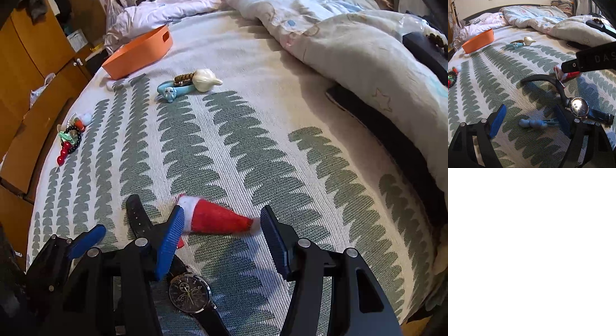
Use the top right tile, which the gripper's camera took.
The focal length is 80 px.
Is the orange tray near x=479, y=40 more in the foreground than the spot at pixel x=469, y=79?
no
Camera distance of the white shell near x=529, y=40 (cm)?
23.6 cm
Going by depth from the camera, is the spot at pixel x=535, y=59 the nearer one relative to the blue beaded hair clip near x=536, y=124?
no
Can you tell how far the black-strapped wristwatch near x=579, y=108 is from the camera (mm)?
108 mm
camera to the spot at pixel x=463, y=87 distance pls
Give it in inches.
6.3 in
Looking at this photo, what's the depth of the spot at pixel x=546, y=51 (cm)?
21.4 cm
